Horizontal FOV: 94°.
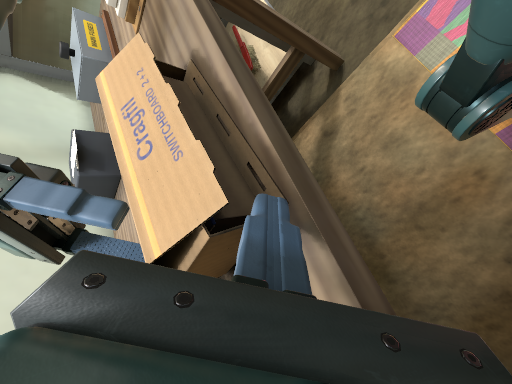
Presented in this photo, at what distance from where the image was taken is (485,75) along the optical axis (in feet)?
0.959

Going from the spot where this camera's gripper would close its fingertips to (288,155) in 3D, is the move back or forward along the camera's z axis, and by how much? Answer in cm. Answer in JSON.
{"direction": "forward", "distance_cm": 3.0}

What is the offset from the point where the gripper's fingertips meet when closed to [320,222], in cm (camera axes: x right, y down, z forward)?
(3.4, 0.9, 0.4)

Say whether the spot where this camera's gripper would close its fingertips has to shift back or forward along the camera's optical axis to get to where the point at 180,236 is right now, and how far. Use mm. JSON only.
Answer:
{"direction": "back", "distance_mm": 18}

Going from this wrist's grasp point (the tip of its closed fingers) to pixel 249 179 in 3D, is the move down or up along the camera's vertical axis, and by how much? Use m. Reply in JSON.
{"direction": "up", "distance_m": 0.021}

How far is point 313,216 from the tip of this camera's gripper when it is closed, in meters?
0.030

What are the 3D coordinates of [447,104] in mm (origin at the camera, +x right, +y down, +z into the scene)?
(285, -130, 357)

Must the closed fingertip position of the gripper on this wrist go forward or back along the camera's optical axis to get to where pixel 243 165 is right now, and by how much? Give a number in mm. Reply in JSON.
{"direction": "forward", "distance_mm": 48}

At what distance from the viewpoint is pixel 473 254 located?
0.714m

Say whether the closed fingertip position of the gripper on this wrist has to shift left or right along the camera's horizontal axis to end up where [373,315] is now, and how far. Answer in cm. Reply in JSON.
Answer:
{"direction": "right", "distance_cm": 2.3}

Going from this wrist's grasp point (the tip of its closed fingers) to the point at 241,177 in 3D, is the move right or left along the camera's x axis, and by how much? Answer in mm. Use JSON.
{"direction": "left", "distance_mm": 20}

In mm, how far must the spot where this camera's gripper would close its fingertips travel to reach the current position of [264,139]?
60

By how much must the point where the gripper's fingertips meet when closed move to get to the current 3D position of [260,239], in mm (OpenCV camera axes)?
(-6, 10, -48)

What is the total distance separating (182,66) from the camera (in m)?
0.279

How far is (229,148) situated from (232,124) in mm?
21

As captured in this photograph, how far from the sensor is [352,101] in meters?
0.967

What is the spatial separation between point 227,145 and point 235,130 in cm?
1.7

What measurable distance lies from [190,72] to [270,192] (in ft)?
0.574

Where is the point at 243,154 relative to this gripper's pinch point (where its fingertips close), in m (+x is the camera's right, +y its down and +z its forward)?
(-0.019, -0.042, 0.048)

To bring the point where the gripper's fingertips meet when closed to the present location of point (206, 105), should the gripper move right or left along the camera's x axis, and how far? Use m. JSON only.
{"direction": "left", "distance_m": 0.057}
